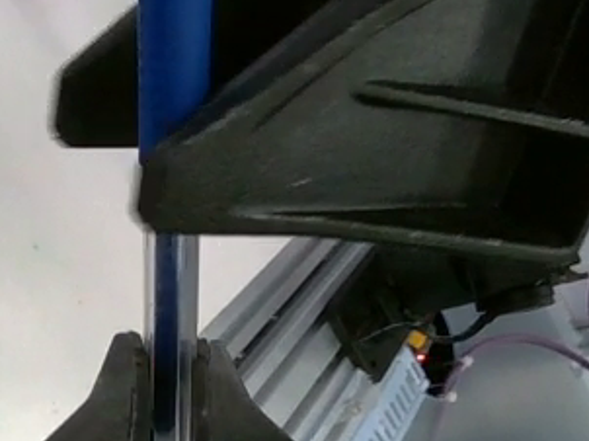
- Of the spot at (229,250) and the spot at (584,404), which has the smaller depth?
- the spot at (229,250)
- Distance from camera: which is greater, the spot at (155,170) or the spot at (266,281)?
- the spot at (266,281)
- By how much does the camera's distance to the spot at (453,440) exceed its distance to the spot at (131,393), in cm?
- 53.5 centimeters
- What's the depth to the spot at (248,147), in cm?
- 10.5 centimeters
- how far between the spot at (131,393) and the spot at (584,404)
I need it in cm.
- 86.2 centimeters
